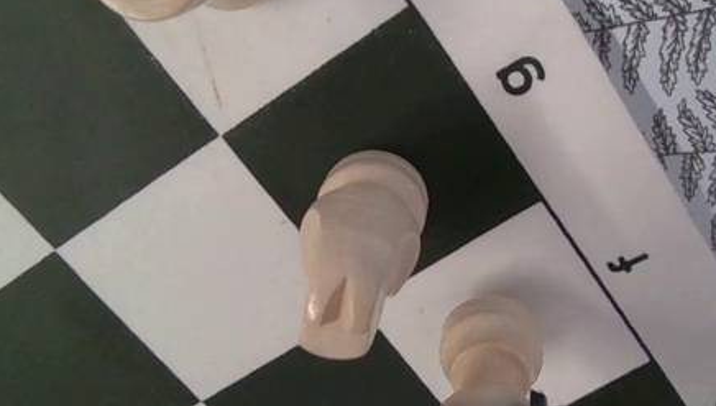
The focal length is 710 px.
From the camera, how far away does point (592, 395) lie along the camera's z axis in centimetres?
12.4

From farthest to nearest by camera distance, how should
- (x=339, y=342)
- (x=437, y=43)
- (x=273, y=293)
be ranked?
1. (x=273, y=293)
2. (x=437, y=43)
3. (x=339, y=342)

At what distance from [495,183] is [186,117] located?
0.163 ft

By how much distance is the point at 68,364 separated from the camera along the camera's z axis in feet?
0.454

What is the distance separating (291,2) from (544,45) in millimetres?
38

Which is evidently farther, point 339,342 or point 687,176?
point 687,176

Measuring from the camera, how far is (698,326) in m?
0.115

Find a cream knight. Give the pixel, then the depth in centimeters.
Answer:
[355, 253], 8.3 centimeters

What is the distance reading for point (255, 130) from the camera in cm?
11.6

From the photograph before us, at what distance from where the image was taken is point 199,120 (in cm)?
11.7

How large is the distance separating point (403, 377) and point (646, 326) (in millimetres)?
44

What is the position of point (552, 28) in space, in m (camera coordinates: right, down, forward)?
(0.028, -0.025, 0.099)

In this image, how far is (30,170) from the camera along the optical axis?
0.409 ft

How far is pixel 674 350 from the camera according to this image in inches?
4.63

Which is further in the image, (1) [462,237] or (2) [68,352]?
(2) [68,352]

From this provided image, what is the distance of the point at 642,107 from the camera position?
105 millimetres

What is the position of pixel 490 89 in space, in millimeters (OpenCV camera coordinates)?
(20, -17, 106)
